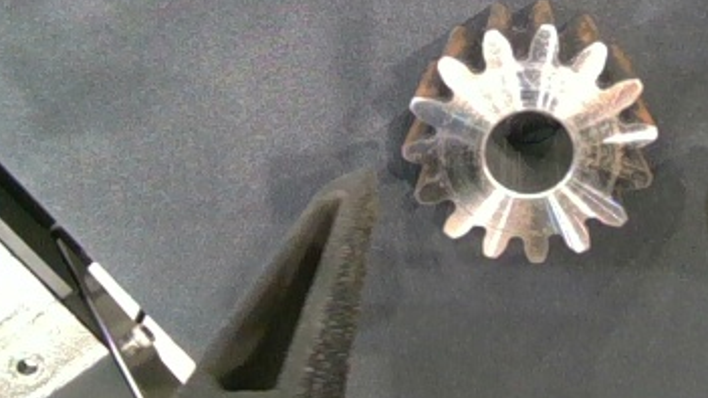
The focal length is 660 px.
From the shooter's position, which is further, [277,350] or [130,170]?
[130,170]

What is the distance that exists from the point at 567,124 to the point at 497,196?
17 millimetres

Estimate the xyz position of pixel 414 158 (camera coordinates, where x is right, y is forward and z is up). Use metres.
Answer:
(0.011, 0.112, 0.007)

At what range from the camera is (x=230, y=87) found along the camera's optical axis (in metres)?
0.14

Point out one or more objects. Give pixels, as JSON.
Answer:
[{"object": "small low silver toothed gear", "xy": [531, 154]}]

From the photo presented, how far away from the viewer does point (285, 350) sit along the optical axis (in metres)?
0.09

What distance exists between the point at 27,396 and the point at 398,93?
206mm

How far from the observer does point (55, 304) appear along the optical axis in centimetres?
26.1

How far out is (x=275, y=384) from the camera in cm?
8.7

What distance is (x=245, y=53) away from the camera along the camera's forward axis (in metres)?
0.14

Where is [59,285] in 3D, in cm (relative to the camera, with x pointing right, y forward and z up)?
(-10.5, 26.1, -3.2)

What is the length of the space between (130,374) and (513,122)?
8.17 inches

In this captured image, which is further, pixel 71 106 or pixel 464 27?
pixel 71 106

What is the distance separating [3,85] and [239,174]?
51 millimetres

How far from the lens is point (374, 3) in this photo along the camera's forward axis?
12.7cm

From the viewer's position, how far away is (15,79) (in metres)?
0.15

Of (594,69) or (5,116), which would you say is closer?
(594,69)

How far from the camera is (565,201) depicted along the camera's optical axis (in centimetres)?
10.5
